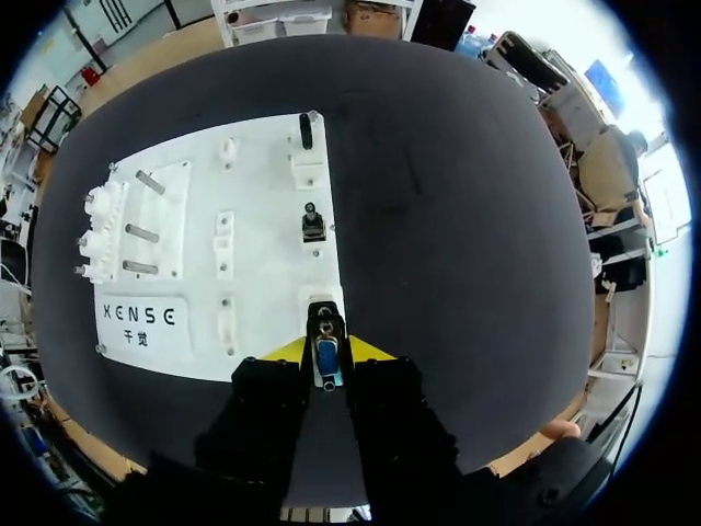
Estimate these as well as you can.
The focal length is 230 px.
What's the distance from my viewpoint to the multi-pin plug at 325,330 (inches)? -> ~4.1 inches
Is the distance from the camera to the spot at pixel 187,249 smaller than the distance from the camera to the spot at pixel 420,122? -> yes
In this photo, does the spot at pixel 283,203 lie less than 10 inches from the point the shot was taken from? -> yes
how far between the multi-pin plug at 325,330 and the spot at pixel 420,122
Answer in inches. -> ~9.7 inches
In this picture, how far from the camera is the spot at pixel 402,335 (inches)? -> ~7.3 inches
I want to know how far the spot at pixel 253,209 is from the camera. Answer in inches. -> ~7.4 inches
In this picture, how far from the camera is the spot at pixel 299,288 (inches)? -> ~7.1 inches
